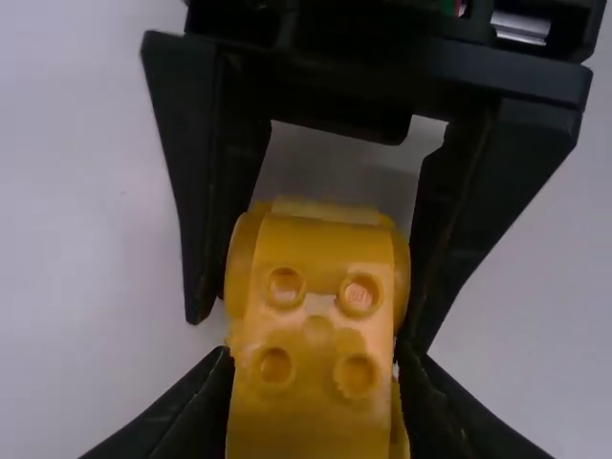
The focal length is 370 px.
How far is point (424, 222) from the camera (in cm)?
12.2
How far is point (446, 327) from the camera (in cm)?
13.7
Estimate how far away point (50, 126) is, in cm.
15.6
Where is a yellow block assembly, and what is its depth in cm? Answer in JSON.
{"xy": [317, 274], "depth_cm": 9.0}
